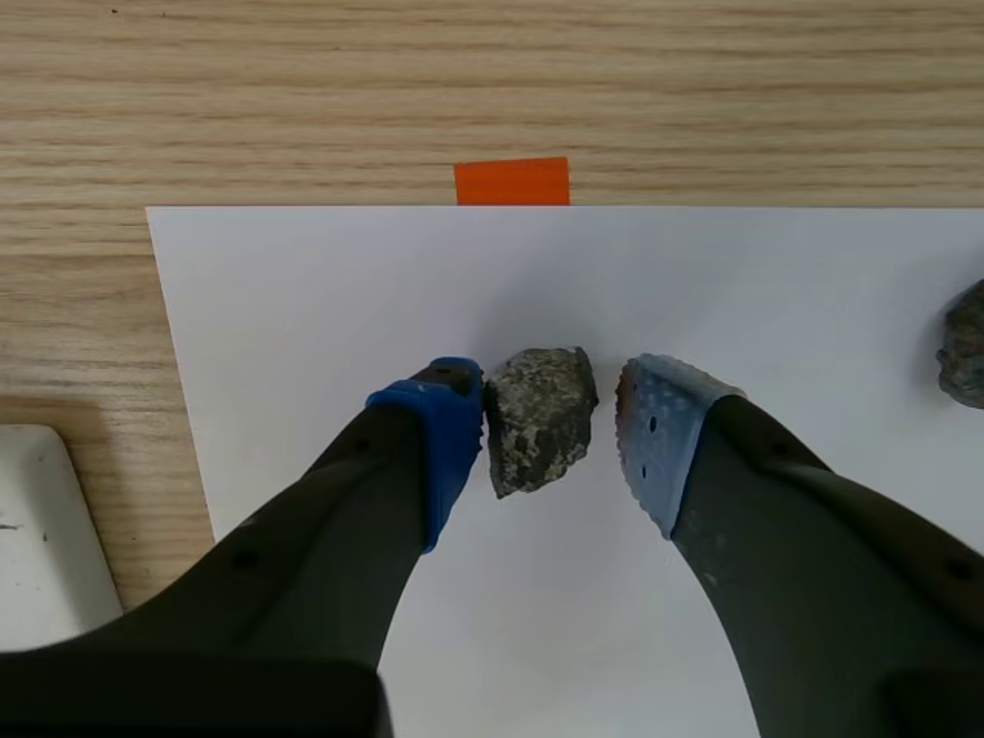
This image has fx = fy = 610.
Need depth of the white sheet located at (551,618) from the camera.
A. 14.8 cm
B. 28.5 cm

A. 14.8 cm

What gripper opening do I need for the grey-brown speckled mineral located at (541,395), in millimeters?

21 mm.

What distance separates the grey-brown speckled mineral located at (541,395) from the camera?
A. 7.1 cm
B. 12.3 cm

B. 12.3 cm

